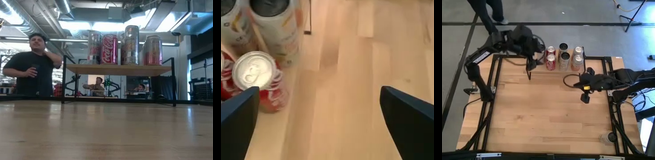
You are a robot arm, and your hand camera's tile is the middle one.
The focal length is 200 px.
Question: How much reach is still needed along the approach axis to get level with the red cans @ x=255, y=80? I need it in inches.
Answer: 4.6 inches

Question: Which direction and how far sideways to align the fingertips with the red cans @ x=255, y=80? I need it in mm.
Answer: 64 millimeters to the left

